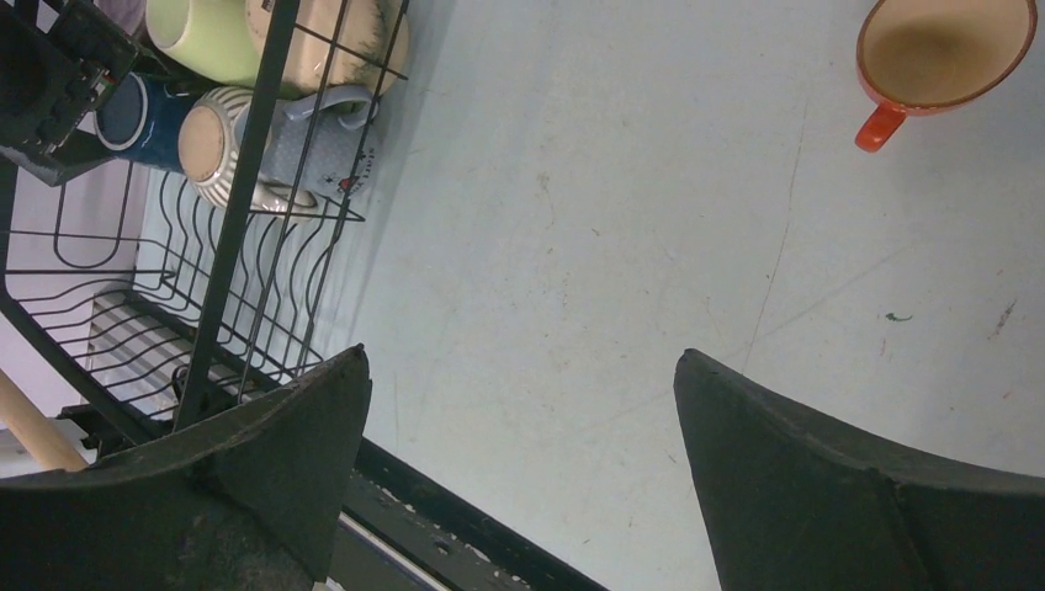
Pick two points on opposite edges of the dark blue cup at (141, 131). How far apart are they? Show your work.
Real size ≈ 6.9 cm
Opposite edges: (133, 160), (156, 80)
Size in the image = sqrt((156 - 133)^2 + (160 - 80)^2) = 83 px
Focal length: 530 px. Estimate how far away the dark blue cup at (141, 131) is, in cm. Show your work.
Distance = focal length * real size / size in the image = 530 * 6.9 / 83 = 44.1 cm
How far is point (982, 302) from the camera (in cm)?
28.0
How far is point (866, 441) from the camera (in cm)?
8.4
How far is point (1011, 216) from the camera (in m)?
0.273
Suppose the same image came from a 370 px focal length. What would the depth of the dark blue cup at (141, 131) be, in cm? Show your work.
Distance = focal length * real size / size in the image = 370 * 6.9 / 83 = 30.8 cm
